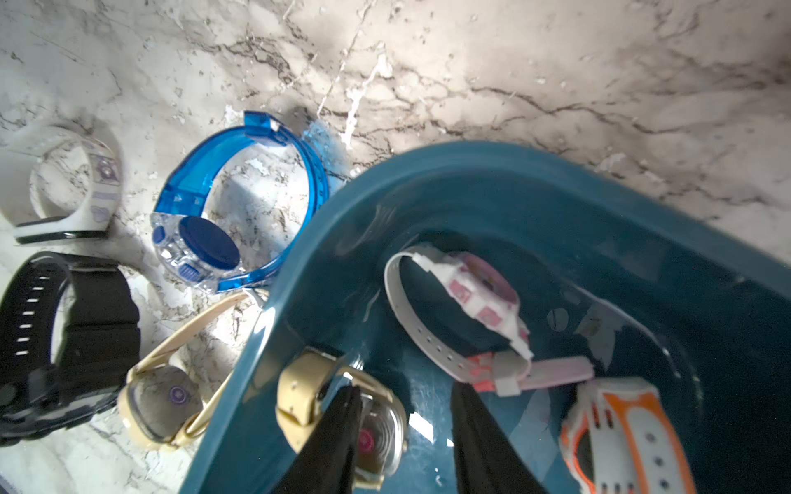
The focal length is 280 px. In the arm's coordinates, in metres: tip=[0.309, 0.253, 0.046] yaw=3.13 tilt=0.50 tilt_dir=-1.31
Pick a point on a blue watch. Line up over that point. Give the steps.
Blue watch: pixel (205, 240)
Where the gripper would land: (409, 361)
Offset right in the picture ≈ -0.092 m
Offset up in the picture ≈ 0.052 m
Picture right, in the arm's axes = (cos(yaw), sin(yaw)) = (cos(3.13), sin(3.13)) = (-1.000, 0.012)
Picture up, in the arm's axes = (-sin(yaw), cos(yaw)) = (-0.012, -1.000)
Move = offset right × picture right + offset up × picture up = -0.092 × (-1.000, 0.012) + 0.052 × (-0.012, -1.000) = (0.091, -0.053) m
Target = tip + move = (0.309, 0.253) + (0.091, -0.053) = (0.400, 0.200) m
Distance to move = √(0.091² + (-0.053)²) = 0.105 m
Lined up before the move (within 0.02 m)? 0.105 ≥ 0.02, so no
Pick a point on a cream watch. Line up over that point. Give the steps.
Cream watch: pixel (303, 398)
Where the gripper would land: (409, 361)
Offset right in the picture ≈ -0.026 m
Offset up in the picture ≈ 0.008 m (as if seen from straight overhead; perspective puts the point's pixel below the landing spot)
Picture right, in the arm's axes = (cos(yaw), sin(yaw)) = (cos(3.13), sin(3.13)) = (-1.000, 0.012)
Picture up, in the arm's axes = (-sin(yaw), cos(yaw)) = (-0.012, -1.000)
Move = offset right × picture right + offset up × picture up = -0.026 × (-1.000, 0.012) + 0.008 × (-0.012, -1.000) = (0.026, -0.008) m
Target = tip + move = (0.309, 0.253) + (0.026, -0.008) = (0.335, 0.245) m
Distance to move = √(0.026² + (-0.008)²) = 0.027 m
Lined up before the move (within 0.02 m)? 0.027 ≥ 0.02, so no
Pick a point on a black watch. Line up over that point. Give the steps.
Black watch: pixel (98, 317)
Where the gripper would land: (409, 361)
Offset right in the picture ≈ -0.149 m
Offset up in the picture ≈ 0.017 m
Picture right, in the arm's axes = (cos(yaw), sin(yaw)) = (cos(3.13), sin(3.13)) = (-1.000, 0.012)
Picture up, in the arm's axes = (-sin(yaw), cos(yaw)) = (-0.012, -1.000)
Move = offset right × picture right + offset up × picture up = -0.149 × (-1.000, 0.012) + 0.017 × (-0.012, -1.000) = (0.149, -0.019) m
Target = tip + move = (0.309, 0.253) + (0.149, -0.019) = (0.458, 0.234) m
Distance to move = √(0.149² + (-0.019)²) = 0.150 m
Lined up before the move (within 0.02 m)? 0.150 ≥ 0.02, so no
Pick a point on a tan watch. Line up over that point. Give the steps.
Tan watch: pixel (162, 398)
Where the gripper would land: (409, 361)
Offset right in the picture ≈ -0.118 m
Offset up in the picture ≈ -0.019 m
Picture right, in the arm's axes = (cos(yaw), sin(yaw)) = (cos(3.13), sin(3.13)) = (-1.000, 0.012)
Picture up, in the arm's axes = (-sin(yaw), cos(yaw)) = (-0.012, -1.000)
Move = offset right × picture right + offset up × picture up = -0.118 × (-1.000, 0.012) + (-0.019) × (-0.012, -1.000) = (0.118, 0.018) m
Target = tip + move = (0.309, 0.253) + (0.118, 0.018) = (0.427, 0.271) m
Distance to move = √(0.118² + 0.018²) = 0.119 m
Lined up before the move (within 0.02 m)? 0.119 ≥ 0.02, so no
